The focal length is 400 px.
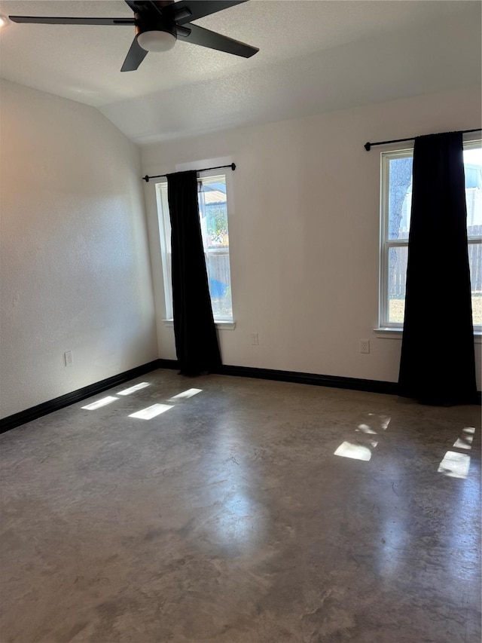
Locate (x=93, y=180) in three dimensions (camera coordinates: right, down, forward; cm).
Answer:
(-149, -142, 402)

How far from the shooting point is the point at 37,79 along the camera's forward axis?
3.24 metres

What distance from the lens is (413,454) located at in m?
2.65

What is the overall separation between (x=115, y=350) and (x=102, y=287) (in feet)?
2.29

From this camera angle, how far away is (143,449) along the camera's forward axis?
2900mm

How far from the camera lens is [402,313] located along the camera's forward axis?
12.0 feet

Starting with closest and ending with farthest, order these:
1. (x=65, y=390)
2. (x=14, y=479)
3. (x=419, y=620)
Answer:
(x=419, y=620)
(x=14, y=479)
(x=65, y=390)

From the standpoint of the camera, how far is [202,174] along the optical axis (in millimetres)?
4289

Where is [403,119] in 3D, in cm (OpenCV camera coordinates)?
(135, -168, 332)

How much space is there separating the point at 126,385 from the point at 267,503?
2585 mm

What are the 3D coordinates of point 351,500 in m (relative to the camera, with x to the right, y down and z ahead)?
(0.61, 0.99, 2.21)

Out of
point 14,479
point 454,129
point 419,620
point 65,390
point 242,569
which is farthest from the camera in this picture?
point 65,390

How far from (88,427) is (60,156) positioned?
2468 mm

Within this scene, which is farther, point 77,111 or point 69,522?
point 77,111

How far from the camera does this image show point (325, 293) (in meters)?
3.86

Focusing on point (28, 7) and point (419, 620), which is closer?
point (419, 620)

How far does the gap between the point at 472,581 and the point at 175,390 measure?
9.83ft

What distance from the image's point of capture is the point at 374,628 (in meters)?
1.47

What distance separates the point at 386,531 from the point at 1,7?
3520 mm

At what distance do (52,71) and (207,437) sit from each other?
3098 mm

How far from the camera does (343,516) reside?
2074mm

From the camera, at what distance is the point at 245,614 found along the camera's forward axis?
1.55 m
